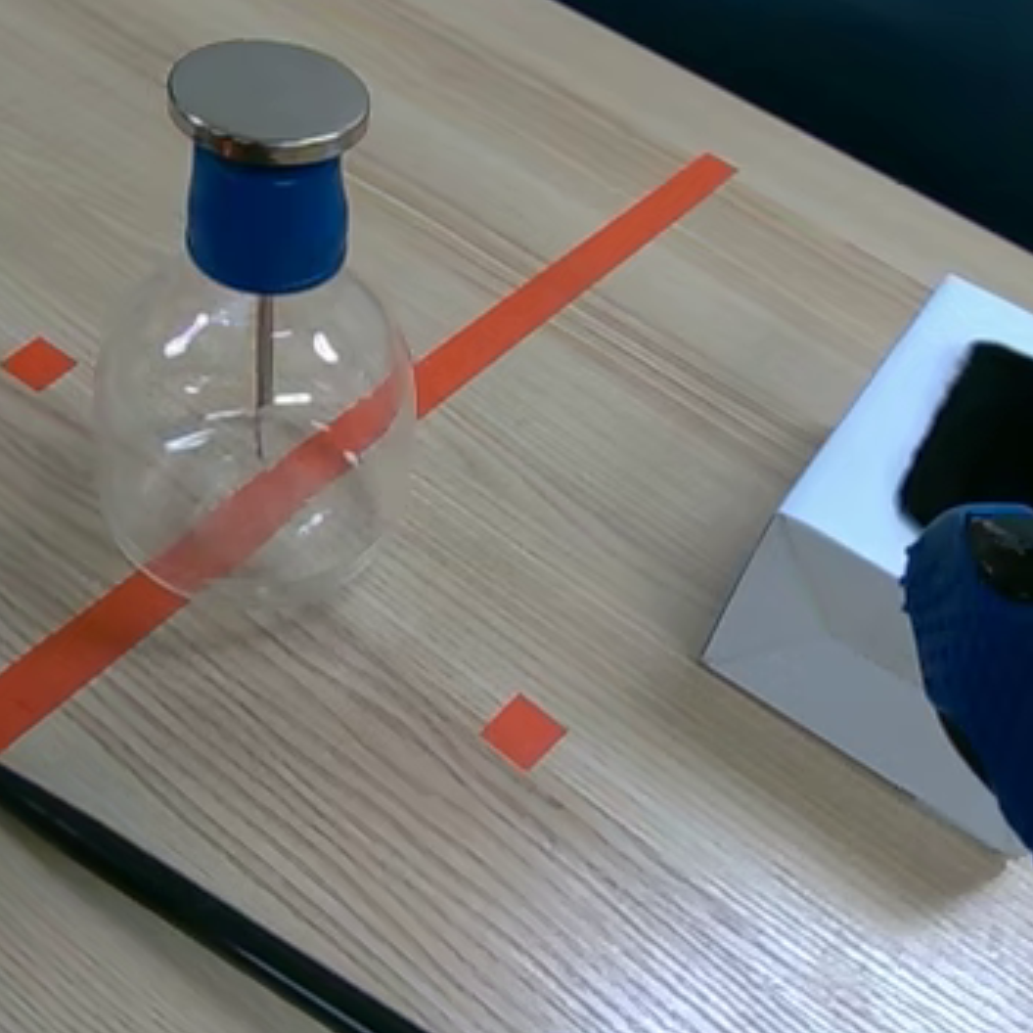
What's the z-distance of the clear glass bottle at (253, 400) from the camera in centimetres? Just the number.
29.8
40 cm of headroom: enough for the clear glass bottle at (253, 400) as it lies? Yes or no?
yes
